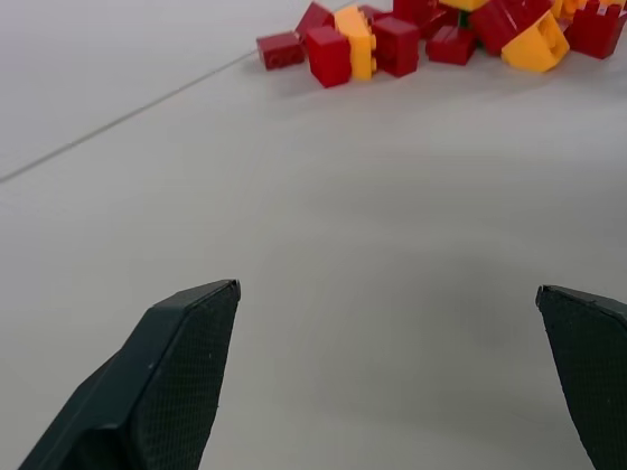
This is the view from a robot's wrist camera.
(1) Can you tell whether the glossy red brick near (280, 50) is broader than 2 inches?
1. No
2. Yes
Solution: 1.
